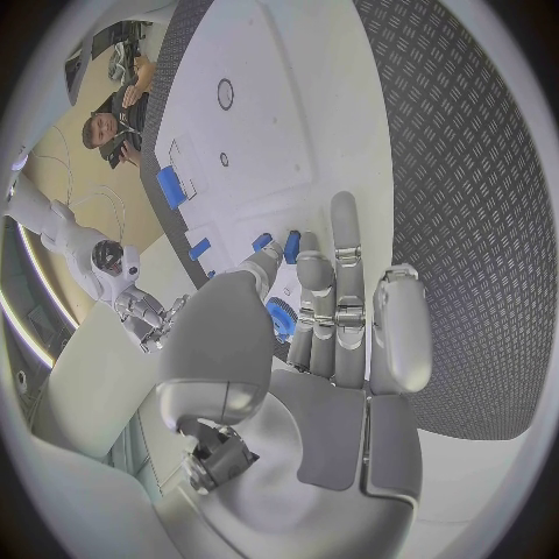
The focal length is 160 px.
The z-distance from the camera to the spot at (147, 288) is 110 centimetres.
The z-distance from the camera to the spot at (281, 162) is 10 centimetres.
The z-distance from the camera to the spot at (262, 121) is 9 centimetres.
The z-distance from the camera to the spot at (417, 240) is 8 centimetres.
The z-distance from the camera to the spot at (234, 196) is 16 centimetres.
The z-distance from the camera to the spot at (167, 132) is 17 centimetres.
